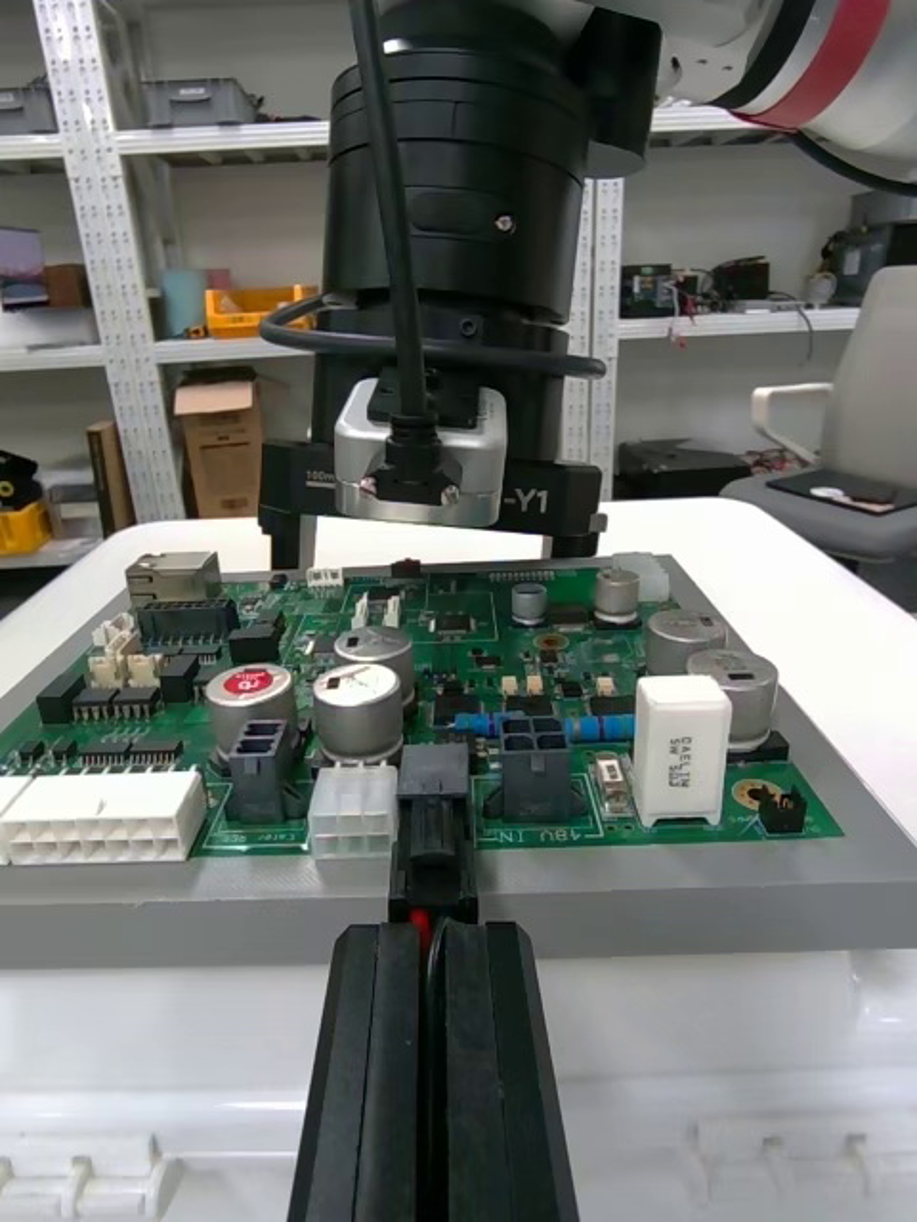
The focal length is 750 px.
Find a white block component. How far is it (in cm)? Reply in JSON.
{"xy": [682, 736], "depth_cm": 12.8}
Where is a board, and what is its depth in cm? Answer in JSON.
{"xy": [488, 646], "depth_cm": 21.3}
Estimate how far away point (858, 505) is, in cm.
171.8
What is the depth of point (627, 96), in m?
0.24
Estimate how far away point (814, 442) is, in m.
2.00
